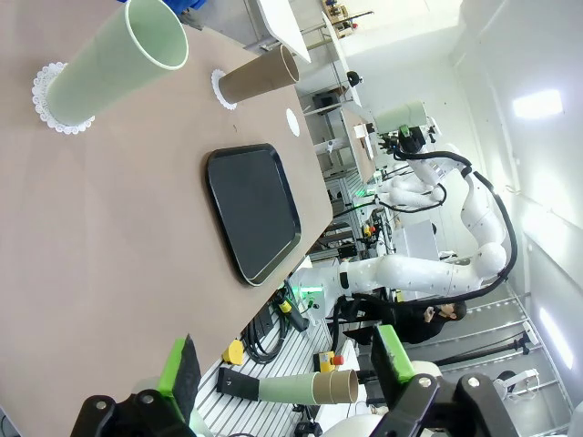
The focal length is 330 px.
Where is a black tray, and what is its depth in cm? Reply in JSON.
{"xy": [256, 209], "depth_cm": 68.9}
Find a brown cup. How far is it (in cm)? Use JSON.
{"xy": [271, 72], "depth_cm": 59.9}
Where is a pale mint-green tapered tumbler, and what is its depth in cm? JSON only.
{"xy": [152, 40], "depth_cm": 28.8}
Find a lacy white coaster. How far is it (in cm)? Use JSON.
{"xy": [51, 70], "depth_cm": 28.6}
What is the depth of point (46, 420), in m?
0.206
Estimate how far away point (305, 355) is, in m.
1.084
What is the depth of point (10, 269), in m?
0.221
